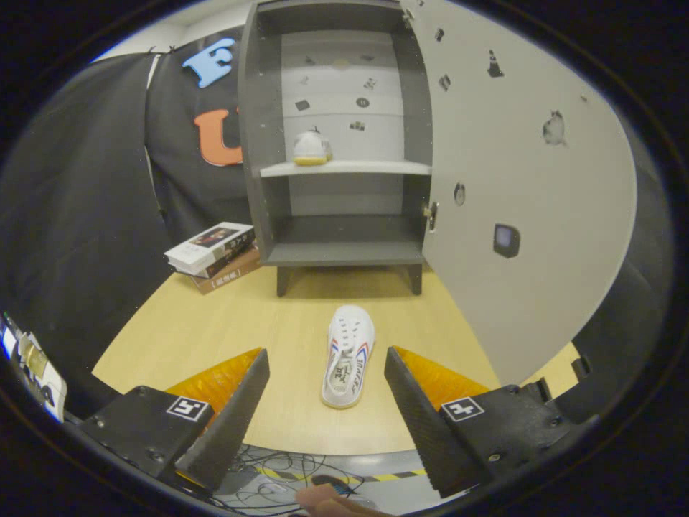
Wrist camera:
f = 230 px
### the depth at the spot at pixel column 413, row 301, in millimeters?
From the viewpoint of this photo, the spot at pixel column 413, row 301 is 379 millimeters away.

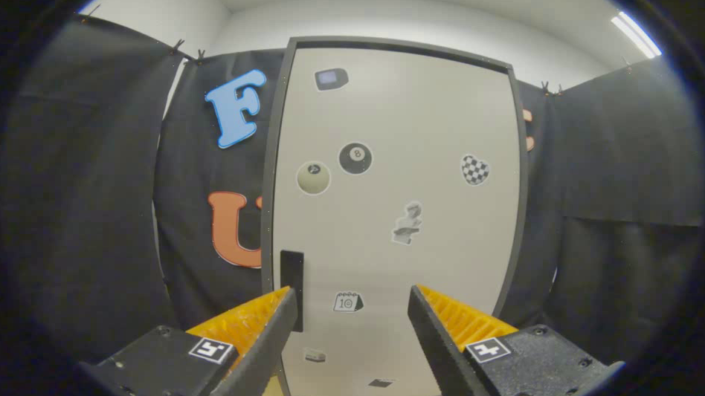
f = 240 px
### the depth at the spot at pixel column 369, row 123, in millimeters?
From the viewpoint of this photo, the spot at pixel column 369, row 123 is 307 millimeters away.

